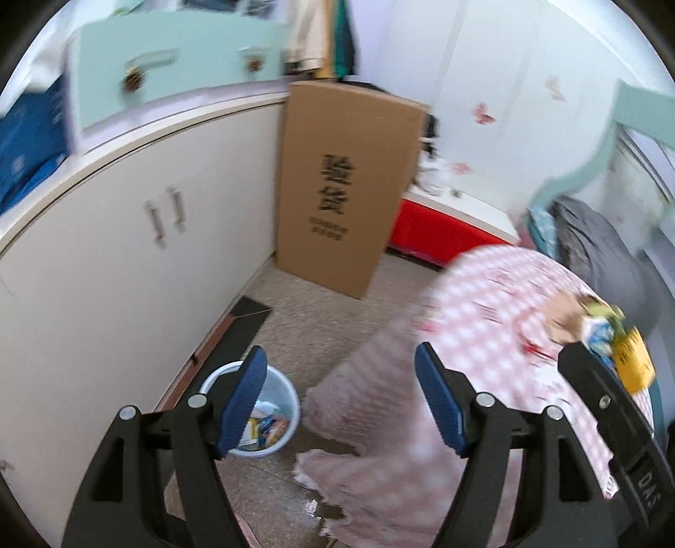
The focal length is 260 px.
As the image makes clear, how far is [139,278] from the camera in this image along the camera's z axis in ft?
1.487

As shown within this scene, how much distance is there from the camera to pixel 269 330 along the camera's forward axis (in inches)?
38.61

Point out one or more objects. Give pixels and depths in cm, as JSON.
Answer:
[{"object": "speckled floor", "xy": [295, 312], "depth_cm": 106.0}, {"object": "pale blue round plastic bin", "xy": [287, 392], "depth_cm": 60.2}]

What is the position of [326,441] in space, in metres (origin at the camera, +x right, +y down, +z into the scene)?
(-0.044, 0.519, 0.726)

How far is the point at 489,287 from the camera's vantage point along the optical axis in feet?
0.908

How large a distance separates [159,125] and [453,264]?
60.7cm

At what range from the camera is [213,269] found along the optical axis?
0.756m

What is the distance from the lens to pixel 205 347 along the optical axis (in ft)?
2.755

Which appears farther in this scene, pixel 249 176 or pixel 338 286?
pixel 338 286

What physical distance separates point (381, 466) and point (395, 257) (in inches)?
51.71

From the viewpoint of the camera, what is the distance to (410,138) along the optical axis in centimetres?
65.5

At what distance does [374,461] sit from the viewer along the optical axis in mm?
183

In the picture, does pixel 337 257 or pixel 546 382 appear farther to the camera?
pixel 337 257

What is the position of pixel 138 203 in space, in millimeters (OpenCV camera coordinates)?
(-401, -155, 383)

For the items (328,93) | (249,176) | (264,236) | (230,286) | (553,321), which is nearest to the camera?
(553,321)

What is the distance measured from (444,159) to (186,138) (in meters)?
1.299

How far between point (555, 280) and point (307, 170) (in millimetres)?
793

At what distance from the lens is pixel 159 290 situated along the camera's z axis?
1.758 feet
